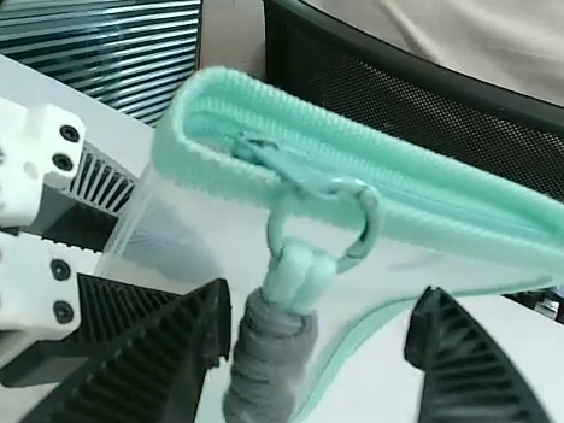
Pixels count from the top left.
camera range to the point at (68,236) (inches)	6.7
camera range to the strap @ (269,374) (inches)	5.6
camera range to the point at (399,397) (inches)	15.1
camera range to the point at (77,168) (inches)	6.6
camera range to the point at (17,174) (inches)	5.3
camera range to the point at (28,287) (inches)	4.9
